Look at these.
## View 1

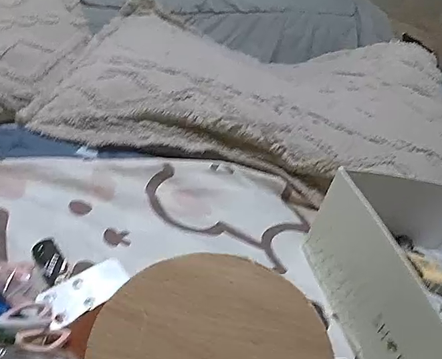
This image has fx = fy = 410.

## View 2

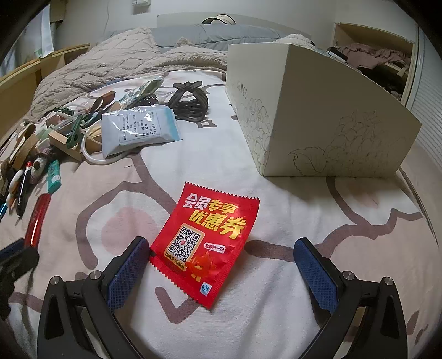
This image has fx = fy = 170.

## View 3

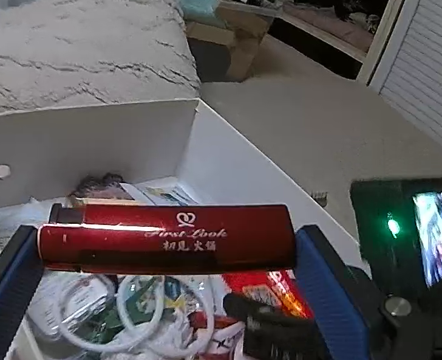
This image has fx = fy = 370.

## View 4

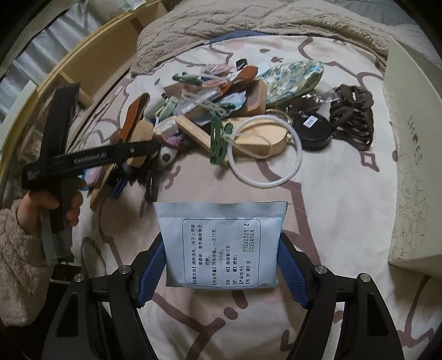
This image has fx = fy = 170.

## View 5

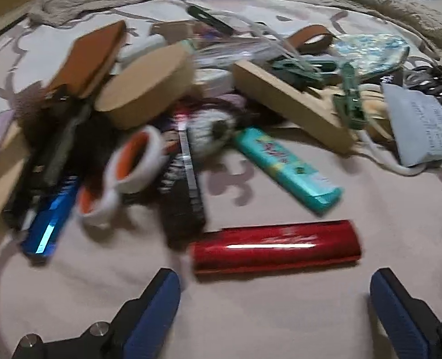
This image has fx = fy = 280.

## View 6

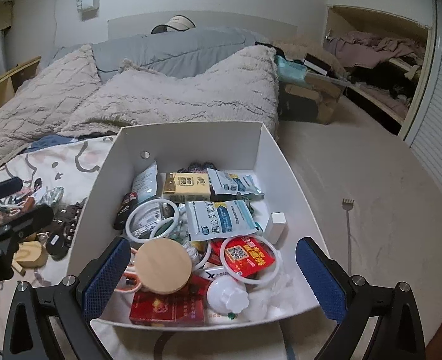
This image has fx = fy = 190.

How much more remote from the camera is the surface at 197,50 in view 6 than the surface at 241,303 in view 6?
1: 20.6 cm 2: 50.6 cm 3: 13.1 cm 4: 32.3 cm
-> 2: 50.6 cm
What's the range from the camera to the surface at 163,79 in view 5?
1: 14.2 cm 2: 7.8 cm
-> 1: 14.2 cm
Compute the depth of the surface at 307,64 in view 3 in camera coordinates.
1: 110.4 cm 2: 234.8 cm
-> 1: 110.4 cm
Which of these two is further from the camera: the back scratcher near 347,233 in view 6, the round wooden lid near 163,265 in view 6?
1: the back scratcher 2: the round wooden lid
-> 1: the back scratcher
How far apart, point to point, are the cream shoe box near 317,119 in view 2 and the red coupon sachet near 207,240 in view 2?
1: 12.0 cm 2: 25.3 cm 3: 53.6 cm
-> 1: 12.0 cm
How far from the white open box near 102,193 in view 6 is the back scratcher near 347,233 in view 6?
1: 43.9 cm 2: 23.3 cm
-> 1: 43.9 cm
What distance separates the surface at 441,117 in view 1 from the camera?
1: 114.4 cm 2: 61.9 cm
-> 2: 61.9 cm
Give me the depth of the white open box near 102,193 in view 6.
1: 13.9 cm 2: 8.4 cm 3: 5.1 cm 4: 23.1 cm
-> 4: 23.1 cm
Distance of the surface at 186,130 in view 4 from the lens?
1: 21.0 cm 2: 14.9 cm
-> 1: 21.0 cm
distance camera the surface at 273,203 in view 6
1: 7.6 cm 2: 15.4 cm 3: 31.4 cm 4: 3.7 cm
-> 3: 31.4 cm
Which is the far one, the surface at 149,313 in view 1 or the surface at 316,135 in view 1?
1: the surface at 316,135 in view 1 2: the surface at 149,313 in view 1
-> 1: the surface at 316,135 in view 1
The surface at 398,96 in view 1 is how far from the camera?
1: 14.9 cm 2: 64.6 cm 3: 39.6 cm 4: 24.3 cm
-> 2: 64.6 cm
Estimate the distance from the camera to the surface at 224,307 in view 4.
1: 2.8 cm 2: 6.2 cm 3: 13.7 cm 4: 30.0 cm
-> 3: 13.7 cm
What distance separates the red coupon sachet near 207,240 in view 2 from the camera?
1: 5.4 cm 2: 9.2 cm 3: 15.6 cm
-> 2: 9.2 cm
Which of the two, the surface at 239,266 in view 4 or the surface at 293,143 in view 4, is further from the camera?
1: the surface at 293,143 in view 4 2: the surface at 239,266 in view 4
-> 1: the surface at 293,143 in view 4
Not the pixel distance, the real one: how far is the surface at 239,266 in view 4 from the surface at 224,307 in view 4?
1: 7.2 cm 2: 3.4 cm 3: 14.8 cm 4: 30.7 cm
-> 1: 7.2 cm
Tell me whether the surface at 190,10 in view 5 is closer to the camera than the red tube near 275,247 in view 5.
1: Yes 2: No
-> 2: No
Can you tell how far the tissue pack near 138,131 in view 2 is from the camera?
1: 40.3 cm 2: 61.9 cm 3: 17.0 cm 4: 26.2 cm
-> 3: 17.0 cm
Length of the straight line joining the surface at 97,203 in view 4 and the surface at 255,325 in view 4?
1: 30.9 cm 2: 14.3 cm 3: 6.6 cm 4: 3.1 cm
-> 1: 30.9 cm
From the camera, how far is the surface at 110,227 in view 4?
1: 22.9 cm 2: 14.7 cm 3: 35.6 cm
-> 1: 22.9 cm
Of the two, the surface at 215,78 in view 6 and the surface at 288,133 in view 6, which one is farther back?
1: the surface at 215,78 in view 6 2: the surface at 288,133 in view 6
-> 2: the surface at 288,133 in view 6
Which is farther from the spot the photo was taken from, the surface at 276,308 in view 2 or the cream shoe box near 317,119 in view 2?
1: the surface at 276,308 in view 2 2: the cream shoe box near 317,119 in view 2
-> 2: the cream shoe box near 317,119 in view 2
